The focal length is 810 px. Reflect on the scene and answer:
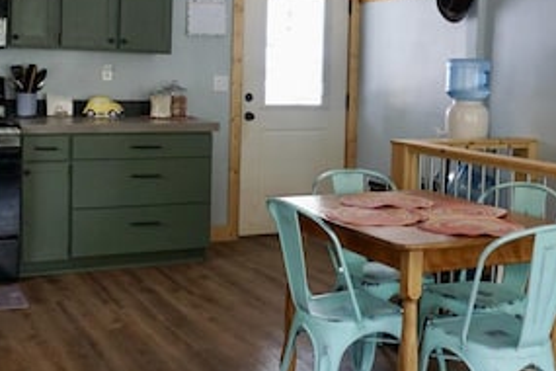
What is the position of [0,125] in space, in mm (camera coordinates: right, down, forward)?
(-1596, -347, 4678)

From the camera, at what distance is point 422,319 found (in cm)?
330

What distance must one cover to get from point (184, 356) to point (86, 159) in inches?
64.9

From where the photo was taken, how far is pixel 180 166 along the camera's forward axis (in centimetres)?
516

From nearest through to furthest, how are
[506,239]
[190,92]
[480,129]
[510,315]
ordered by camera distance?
[506,239], [510,315], [480,129], [190,92]

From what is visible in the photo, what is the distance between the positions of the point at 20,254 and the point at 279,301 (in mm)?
1541

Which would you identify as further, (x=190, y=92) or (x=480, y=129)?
(x=190, y=92)

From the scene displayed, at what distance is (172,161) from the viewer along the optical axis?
5.13 m

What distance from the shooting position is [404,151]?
4196mm

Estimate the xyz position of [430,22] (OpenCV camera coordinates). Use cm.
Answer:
(104, -112, 550)

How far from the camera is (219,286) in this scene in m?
4.83

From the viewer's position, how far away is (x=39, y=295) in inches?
178

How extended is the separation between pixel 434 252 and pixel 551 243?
0.37 meters

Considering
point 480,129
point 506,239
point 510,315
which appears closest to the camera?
point 506,239

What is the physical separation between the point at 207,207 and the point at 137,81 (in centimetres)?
105

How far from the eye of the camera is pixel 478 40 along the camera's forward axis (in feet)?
16.6

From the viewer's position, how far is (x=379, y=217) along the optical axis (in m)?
3.05

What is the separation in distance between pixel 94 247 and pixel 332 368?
2.49 metres

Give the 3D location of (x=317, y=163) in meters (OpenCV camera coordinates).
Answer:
(0.30, -0.18, 6.27)

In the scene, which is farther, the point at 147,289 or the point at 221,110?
the point at 221,110

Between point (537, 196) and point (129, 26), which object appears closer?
point (537, 196)

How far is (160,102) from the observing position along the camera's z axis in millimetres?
5458

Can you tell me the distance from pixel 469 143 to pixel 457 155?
49 cm
